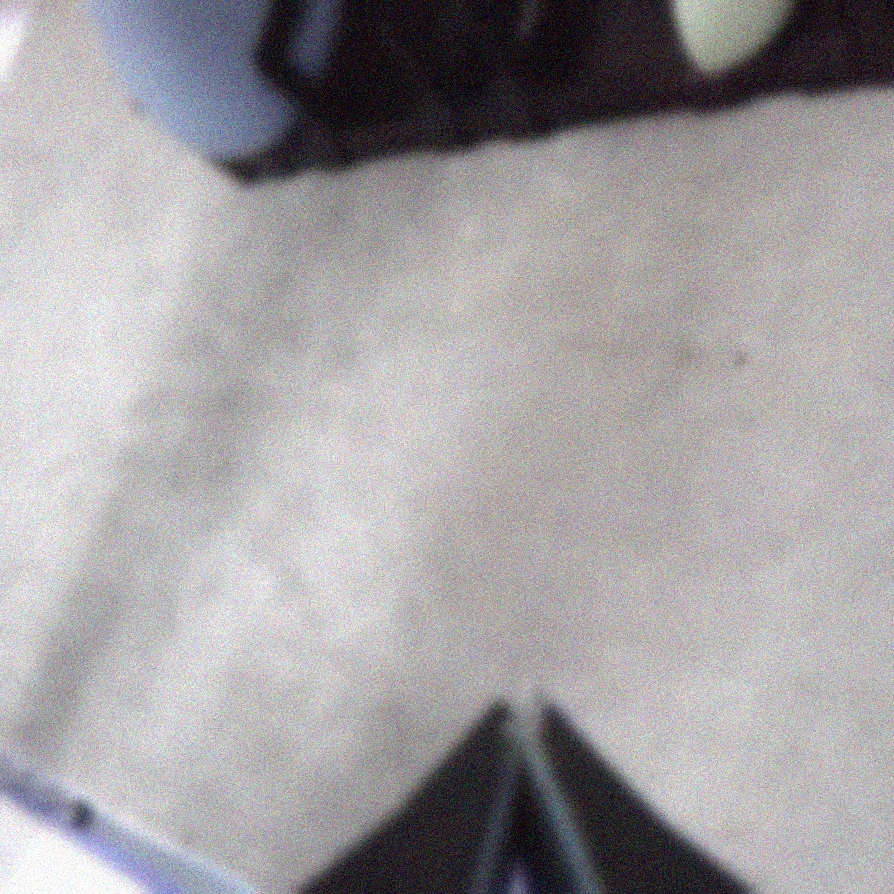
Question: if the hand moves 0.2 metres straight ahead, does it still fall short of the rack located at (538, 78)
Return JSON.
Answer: {"estimate": true}

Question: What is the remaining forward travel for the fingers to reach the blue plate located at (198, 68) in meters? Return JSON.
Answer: {"estimate_m": 0.404}

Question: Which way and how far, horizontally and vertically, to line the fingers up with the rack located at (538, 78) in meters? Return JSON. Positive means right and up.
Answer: {"right_m": 0.003, "up_m": 0.099}

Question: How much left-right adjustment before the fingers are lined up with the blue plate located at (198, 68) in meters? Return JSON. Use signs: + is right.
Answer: {"right_m": -0.157}

